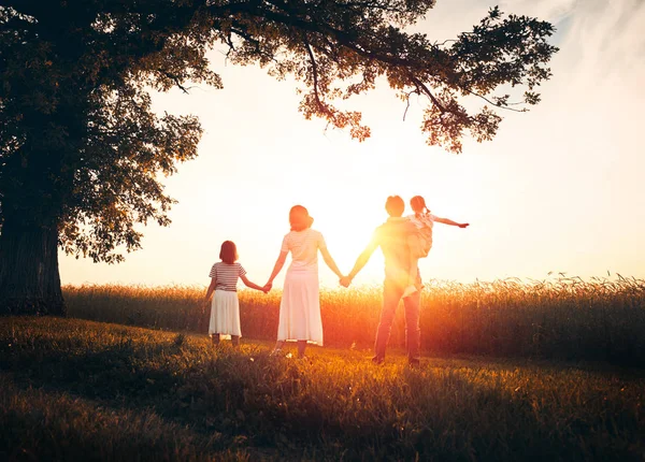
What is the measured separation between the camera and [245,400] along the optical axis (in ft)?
24.5

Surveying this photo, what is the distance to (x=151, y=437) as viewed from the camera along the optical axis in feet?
19.4

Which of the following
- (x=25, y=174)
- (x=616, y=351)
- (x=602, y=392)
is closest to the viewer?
(x=602, y=392)

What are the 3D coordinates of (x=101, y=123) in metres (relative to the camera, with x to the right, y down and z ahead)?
(-7.29, -3.56, 19.02)

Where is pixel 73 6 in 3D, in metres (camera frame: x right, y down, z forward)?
(-8.25, -7.43, 19.11)

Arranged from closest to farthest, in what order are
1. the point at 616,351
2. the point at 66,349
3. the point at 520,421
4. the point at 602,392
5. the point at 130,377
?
1. the point at 520,421
2. the point at 602,392
3. the point at 130,377
4. the point at 66,349
5. the point at 616,351

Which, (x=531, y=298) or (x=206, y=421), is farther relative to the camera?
(x=531, y=298)

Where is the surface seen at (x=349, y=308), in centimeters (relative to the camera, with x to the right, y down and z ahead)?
(95, 271, 2008)

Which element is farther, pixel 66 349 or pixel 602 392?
pixel 66 349

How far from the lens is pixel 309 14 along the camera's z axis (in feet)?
58.1

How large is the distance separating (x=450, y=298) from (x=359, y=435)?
13473 mm

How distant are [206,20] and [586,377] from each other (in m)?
14.5

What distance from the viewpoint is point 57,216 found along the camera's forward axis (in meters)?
17.9

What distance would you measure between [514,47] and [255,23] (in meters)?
8.24

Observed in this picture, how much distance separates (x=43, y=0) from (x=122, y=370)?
15.0 m

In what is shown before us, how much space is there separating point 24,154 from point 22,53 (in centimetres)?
294

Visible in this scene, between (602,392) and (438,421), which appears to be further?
(602,392)

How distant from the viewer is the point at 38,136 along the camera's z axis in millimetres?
16922

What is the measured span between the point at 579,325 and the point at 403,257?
7664mm

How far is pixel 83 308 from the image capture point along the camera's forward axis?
2548 cm

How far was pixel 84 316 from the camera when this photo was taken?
25.0m

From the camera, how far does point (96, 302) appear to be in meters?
26.2

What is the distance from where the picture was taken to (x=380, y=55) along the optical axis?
18.2 m
